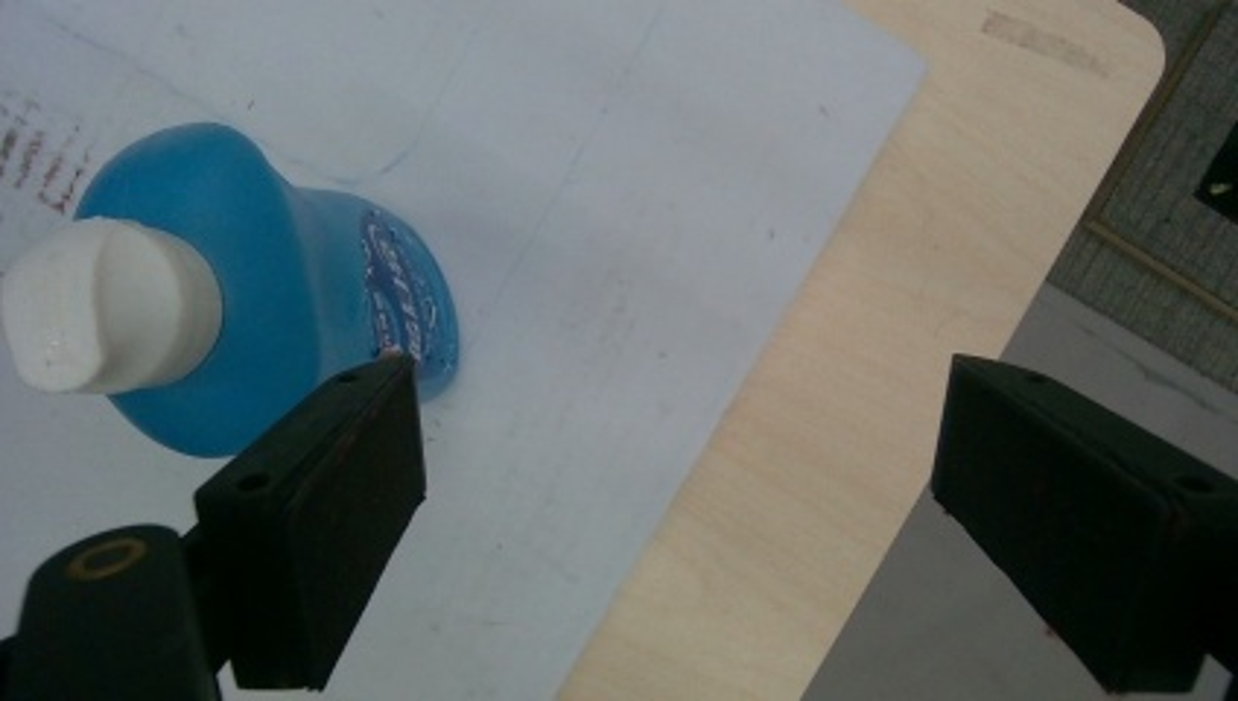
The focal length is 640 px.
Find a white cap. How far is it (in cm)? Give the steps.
Pixel: (109, 293)
Edge pixels: (110, 220), (110, 392)
Size in pixels = 392 − 220 = 172 px
Real size ≈ 3.1 cm
Depth = focal length × real size ÷ size in pixels = 640 × 3.1 ÷ 172 = 11.5 cm
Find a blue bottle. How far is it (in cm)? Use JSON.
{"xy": [264, 281], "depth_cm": 14.0}
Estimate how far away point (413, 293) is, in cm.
23.8
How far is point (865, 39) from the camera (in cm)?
31.3
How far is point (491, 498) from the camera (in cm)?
30.7
